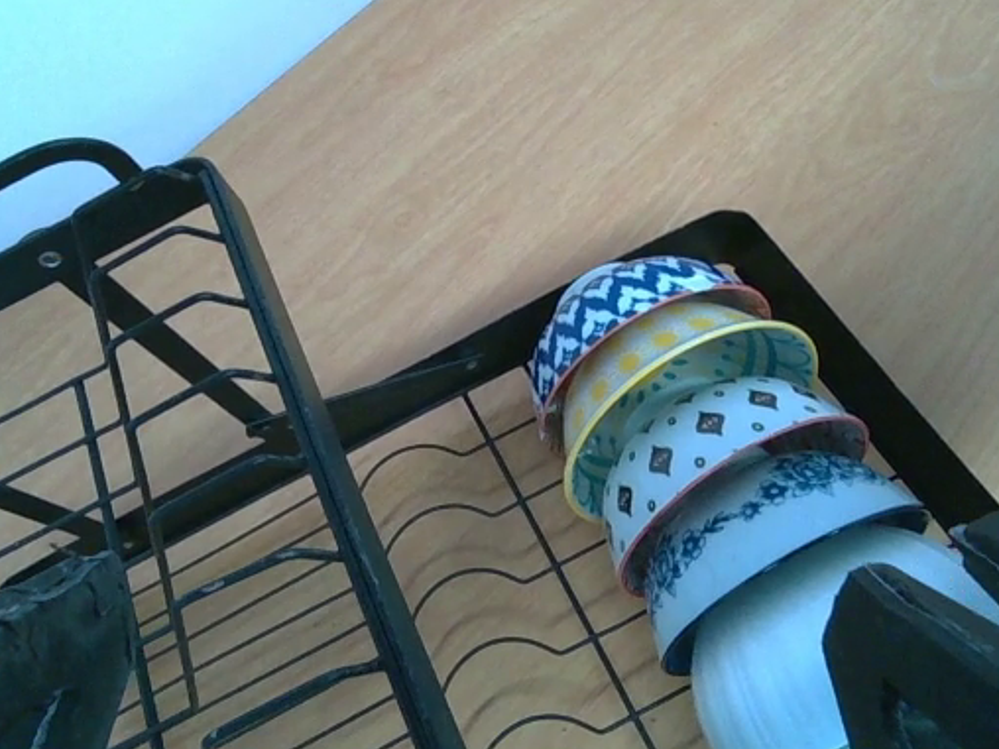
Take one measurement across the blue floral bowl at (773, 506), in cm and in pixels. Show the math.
Real size ~ 9.5 cm
Opposite edges: (650, 607), (873, 471)
Size in pixels = sqrt((873 - 650)**2 + (607 - 471)**2) = 261 px
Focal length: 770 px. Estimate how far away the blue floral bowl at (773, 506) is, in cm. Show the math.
Depth = focal length * real size / size in pixels = 770 * 9.5 / 261 = 28.0 cm
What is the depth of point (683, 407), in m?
0.29
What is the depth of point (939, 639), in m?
0.07
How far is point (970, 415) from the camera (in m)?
0.38
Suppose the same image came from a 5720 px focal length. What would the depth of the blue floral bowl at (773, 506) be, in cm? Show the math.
Depth = focal length * real size / size in pixels = 5720 * 9.5 / 261 = 208.2 cm
